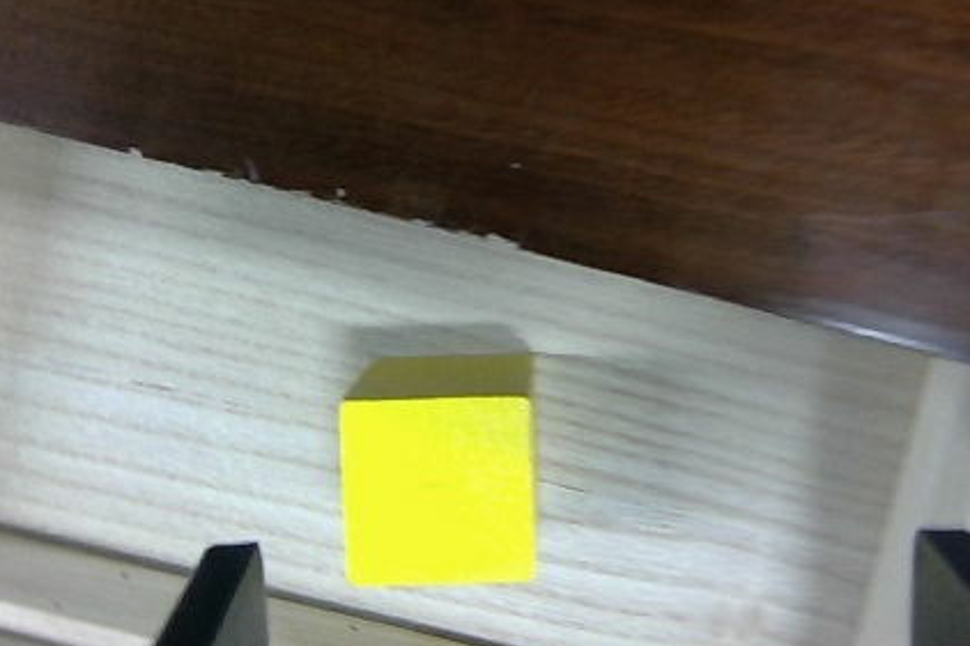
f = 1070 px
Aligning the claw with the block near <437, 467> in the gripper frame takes 3 centimetres to the left and 3 centimetres down.
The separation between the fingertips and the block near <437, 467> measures 12 centimetres.
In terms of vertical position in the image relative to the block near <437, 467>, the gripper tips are further down.
